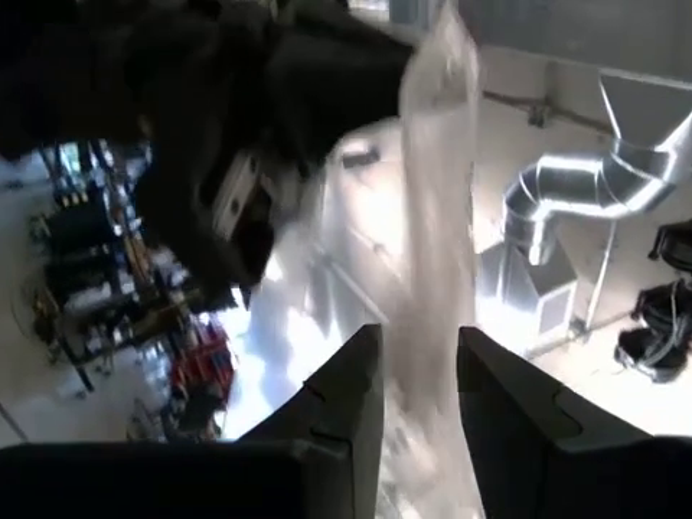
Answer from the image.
From where the camera stands, is the spot at (588, 124) or the spot at (201, 33) closer?
1. the spot at (588, 124) 2. the spot at (201, 33)

2.

How far is the spot at (95, 303) from me, looking through this camera?
1. 4.00 metres 2. 7.99 metres 3. 15.96 metres

1.

what is distance of the spot at (669, 55) to the camera
1. 0.91 metres 2. 1.88 metres 3. 0.63 metres 4. 1.31 metres

4.

